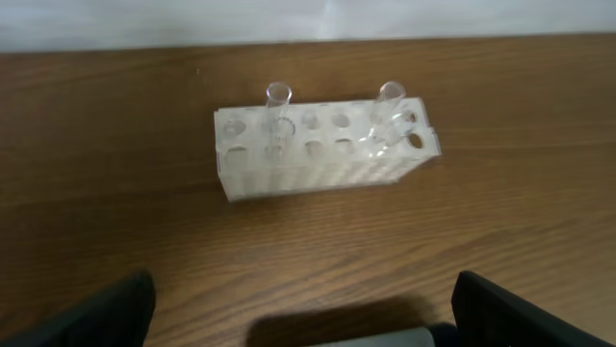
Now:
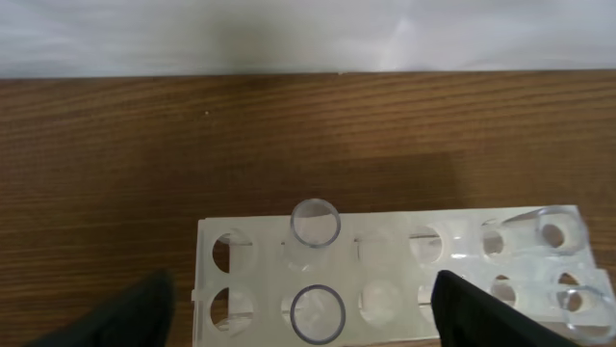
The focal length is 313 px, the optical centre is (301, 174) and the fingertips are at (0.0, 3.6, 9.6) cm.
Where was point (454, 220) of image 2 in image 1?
[355, 107]
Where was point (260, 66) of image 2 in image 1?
[232, 39]
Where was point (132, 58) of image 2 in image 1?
[135, 33]
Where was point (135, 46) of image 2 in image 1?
[139, 23]
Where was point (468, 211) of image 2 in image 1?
[364, 102]
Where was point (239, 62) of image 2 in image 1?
[217, 35]
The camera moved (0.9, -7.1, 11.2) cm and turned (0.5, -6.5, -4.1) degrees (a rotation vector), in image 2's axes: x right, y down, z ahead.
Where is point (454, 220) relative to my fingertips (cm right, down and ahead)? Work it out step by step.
In image 1: (355, 107)
Lens distortion: small
Without the rotation = (355, 107) rotated by (-0.5, 6.5, 4.1) degrees = (397, 113)
Shift in y = 113 - 220 = -107 px
Pixels from centre = 113 - 174 = -61 px
Depth = (focal length * move down - pixels from centre * move ahead) / shift = (313 * (-7.1) - (-61) * 11.2) / (-107) = (-2222.3 - (-683.2)) / (-107) = -1539.1 / (-107) = 14.4 cm
Right of the camera = (x - centre x) * depth / focal length = (454 - 301) * 14.4 / 313 = 7.0 cm
Down from the camera = (y - centre y) * depth / focal length = (220 - 174) * 14.4 / 313 = 2.1 cm
From the fingertips = (right, down, depth) - fingertips = (7.0, 2.1, 14.4) - (0.0, 3.6, 9.6) = (7.0, -1.5, 4.8) cm
If I closed now, would that point be between the fingertips? no
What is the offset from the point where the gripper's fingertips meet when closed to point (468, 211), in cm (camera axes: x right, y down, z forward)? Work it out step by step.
In image 1: (364, 102)
Lens distortion: small
Without the rotation = (364, 102) rotated by (-0.5, 6.5, 4.1) degrees = (407, 109)
Shift in y = 109 - 211 = -102 px
Pixels from centre = 109 - 174 = -65 px
Depth = (focal length * move down - pixels from centre * move ahead) / shift = (313 * (-7.1) - (-65) * 11.2) / (-102) = (-2222.3 - (-728)) / (-102) = -1494.3 / (-102) = 14.7 cm
Right of the camera = (x - centre x) * depth / focal length = (468 - 301) * 14.7 / 313 = 7.8 cm
Down from the camera = (y - centre y) * depth / focal length = (211 - 174) * 14.7 / 313 = 1.7 cm
From the fingertips = (right, down, depth) - fingertips = (7.8, 1.7, 14.7) - (0.0, 3.6, 9.6) = (7.8, -1.9, 5.1) cm
If I closed now, would that point be between the fingertips? no
